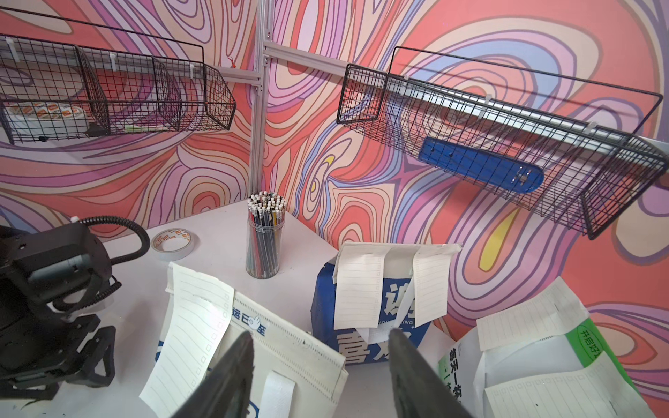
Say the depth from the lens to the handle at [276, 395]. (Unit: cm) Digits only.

19.9

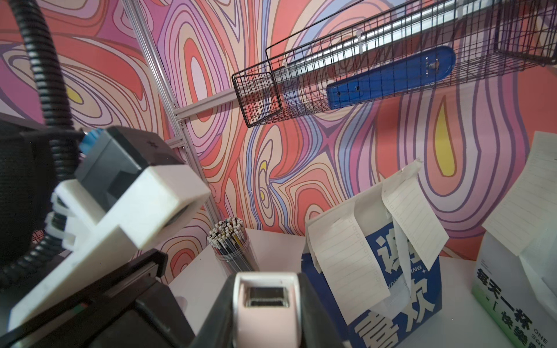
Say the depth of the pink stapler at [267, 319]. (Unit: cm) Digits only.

8.0

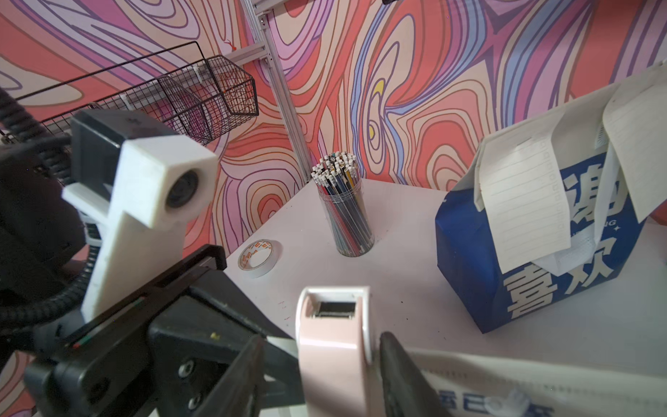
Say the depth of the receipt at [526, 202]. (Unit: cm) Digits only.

24.3

